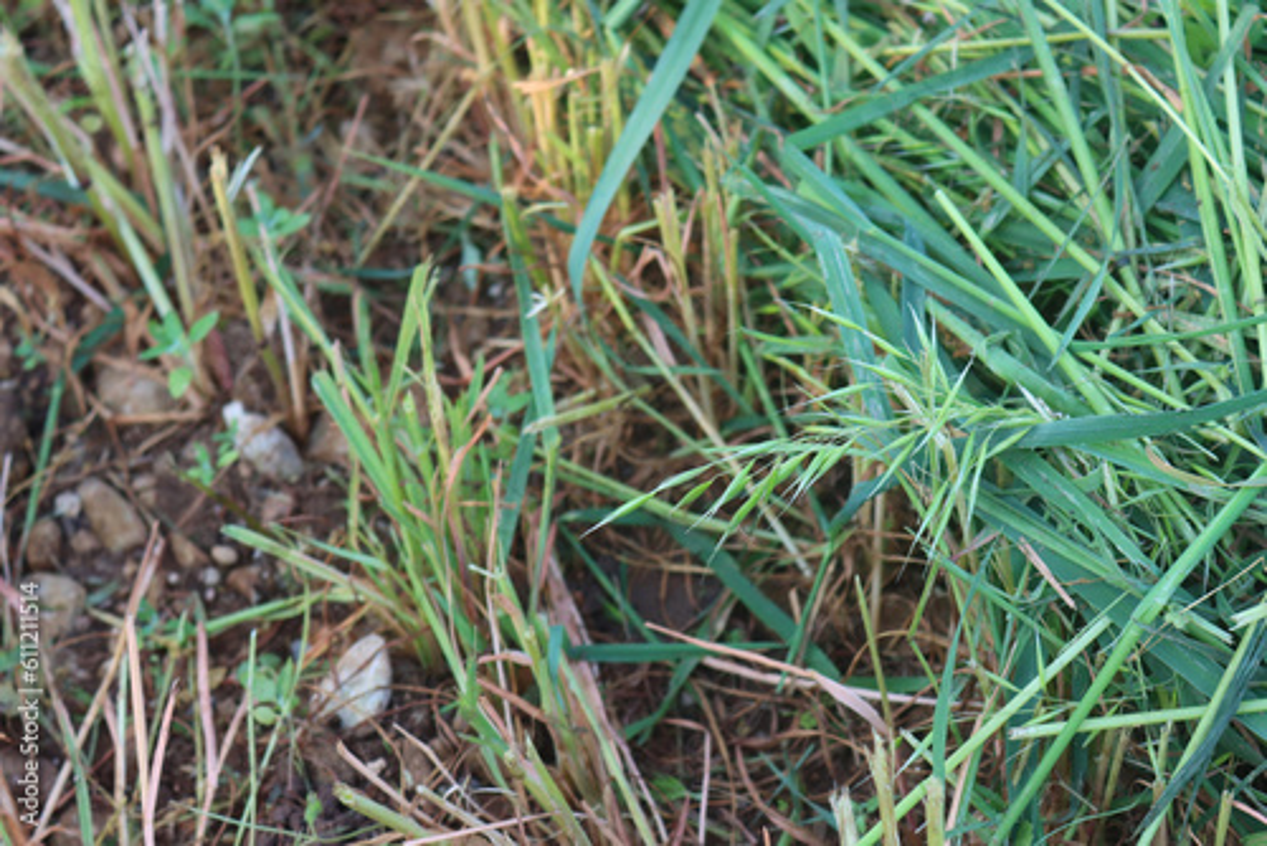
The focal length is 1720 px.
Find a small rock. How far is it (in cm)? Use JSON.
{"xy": [358, 682], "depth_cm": 63.2}
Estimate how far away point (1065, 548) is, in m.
0.548
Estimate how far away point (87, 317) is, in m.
0.738
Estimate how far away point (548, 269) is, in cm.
71.4
